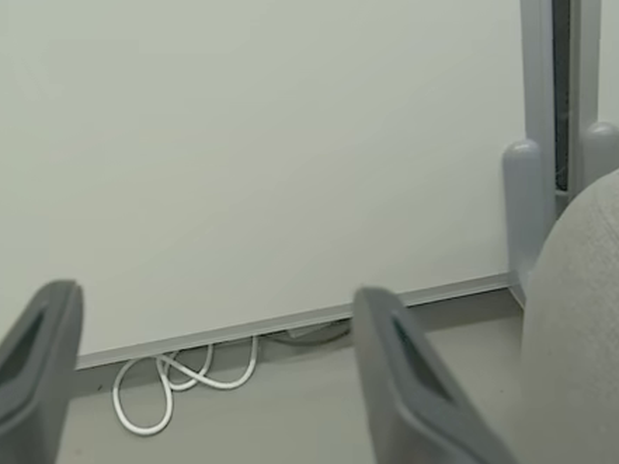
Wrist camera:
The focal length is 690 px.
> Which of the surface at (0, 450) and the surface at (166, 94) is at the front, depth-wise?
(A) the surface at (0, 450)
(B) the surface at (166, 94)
A
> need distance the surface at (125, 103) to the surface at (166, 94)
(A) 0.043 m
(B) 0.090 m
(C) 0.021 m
A
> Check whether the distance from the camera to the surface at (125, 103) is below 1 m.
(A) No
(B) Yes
B
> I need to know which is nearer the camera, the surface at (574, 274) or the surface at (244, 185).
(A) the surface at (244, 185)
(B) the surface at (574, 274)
B
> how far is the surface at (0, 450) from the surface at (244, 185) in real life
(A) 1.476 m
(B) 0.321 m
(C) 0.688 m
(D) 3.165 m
C
